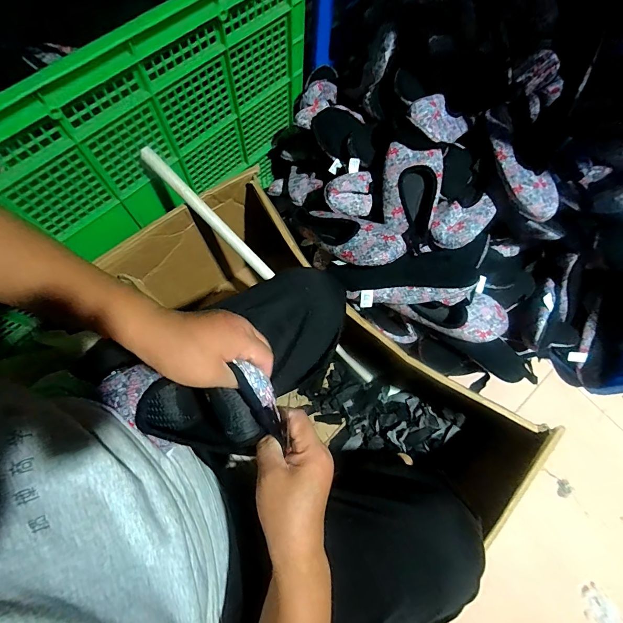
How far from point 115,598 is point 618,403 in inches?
43.30

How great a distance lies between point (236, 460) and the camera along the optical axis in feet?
1.85

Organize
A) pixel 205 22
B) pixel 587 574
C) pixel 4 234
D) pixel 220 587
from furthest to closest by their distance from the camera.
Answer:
pixel 587 574
pixel 205 22
pixel 220 587
pixel 4 234

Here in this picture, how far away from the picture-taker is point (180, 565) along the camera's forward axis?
0.29 metres

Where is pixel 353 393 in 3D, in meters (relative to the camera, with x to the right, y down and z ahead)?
(0.098, 0.191, 0.824)

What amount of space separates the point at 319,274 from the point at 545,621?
0.92 metres

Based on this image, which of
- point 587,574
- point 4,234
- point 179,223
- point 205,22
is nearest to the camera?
point 4,234

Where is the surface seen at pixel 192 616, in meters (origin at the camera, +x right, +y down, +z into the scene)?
(-0.095, 0.244, 0.285)

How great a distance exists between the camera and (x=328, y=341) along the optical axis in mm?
495

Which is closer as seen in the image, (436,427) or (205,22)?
(205,22)

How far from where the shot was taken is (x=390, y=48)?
685 mm

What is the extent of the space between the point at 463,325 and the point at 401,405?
25.1 cm

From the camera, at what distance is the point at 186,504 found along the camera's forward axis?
352 millimetres

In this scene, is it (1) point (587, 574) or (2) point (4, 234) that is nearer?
(2) point (4, 234)

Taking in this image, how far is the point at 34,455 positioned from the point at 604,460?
1113mm

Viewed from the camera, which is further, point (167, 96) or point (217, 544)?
point (167, 96)

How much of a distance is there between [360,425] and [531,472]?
34.4 cm

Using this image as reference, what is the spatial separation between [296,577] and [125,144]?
0.67 metres

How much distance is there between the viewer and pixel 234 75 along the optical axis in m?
0.68

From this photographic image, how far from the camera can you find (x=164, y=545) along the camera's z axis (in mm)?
282

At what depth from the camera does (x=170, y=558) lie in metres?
0.28

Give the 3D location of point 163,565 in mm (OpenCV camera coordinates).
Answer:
(-116, 199, 278)

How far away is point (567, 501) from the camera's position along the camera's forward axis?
824 millimetres
